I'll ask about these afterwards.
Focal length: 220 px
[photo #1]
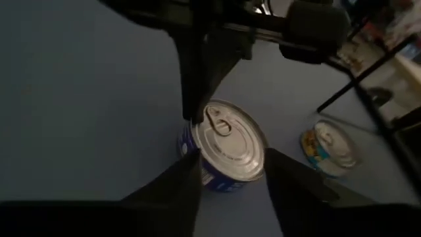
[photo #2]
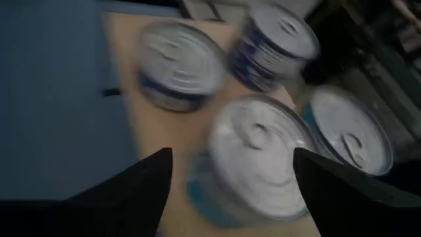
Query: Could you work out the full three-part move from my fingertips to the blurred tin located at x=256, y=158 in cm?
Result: Right 1.6 centimetres / down 1.0 centimetres / forward 1.5 centimetres.
